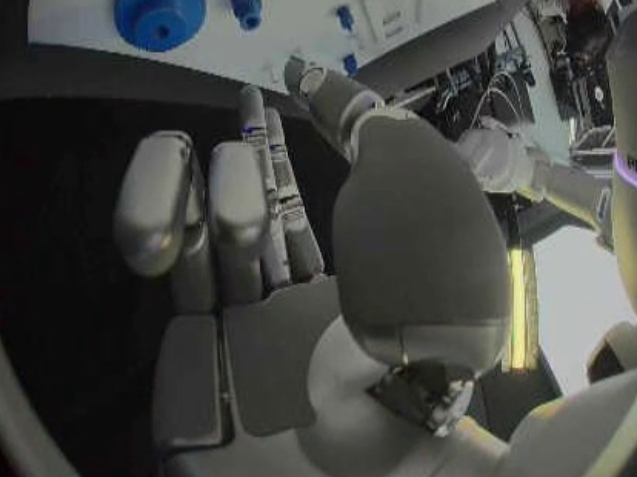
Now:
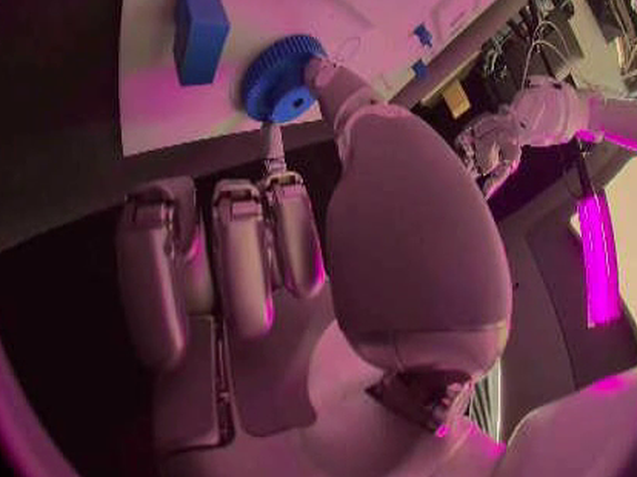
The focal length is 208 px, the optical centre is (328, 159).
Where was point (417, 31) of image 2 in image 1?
[339, 12]
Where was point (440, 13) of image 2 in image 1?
[367, 0]
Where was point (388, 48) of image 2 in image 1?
[300, 18]
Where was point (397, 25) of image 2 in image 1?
out of view
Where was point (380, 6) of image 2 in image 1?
out of view
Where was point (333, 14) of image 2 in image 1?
out of view
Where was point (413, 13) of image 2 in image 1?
out of view
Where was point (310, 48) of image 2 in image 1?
out of view
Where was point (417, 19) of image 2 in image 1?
out of view
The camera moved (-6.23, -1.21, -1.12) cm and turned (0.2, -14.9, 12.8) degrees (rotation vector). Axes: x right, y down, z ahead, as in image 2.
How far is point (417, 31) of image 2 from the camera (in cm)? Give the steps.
In image 1: (339, 12)
Lens distortion: too large to triangulate
Depth ≈ 18.8 cm
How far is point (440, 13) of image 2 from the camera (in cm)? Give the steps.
In image 1: (367, 0)
Lens distortion: too large to triangulate
Depth ≈ 17.3 cm
